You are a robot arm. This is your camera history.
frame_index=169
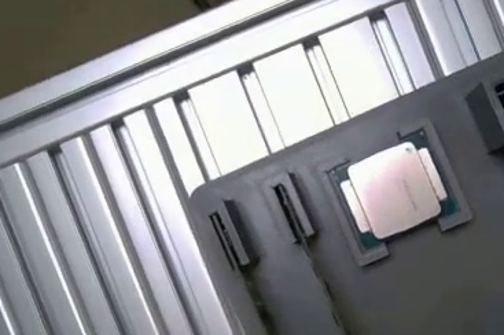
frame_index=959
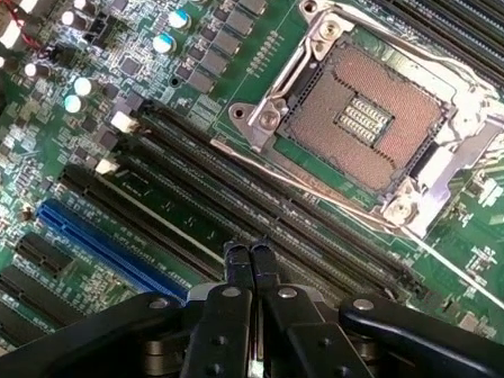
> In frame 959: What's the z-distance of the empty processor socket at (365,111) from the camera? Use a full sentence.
Seen from the camera, the empty processor socket at (365,111) lies at a depth of 195 millimeters.
